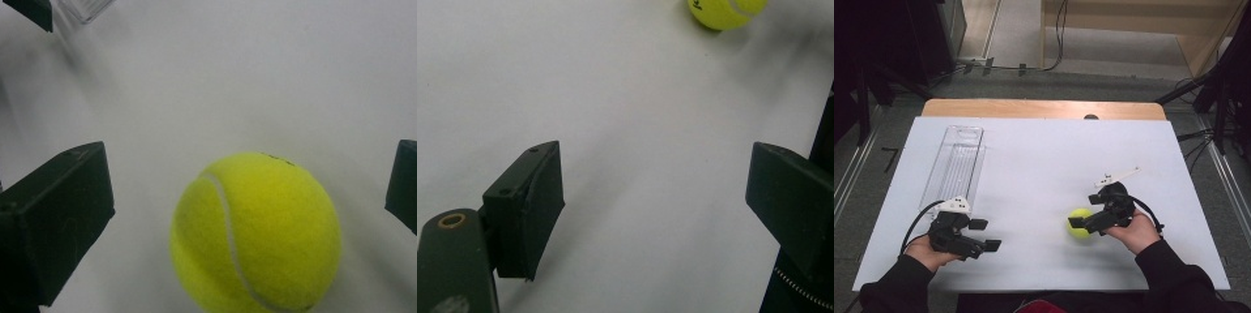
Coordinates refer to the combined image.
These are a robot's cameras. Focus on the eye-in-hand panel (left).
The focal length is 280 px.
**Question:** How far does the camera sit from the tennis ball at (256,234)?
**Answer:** 3.3in.

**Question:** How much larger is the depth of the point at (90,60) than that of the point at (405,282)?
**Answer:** 5.9in.

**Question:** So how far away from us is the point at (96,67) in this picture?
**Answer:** 10.0in.

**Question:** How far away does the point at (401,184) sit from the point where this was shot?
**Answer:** 3.1in.

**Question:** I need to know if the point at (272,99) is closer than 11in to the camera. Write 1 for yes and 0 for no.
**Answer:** 1

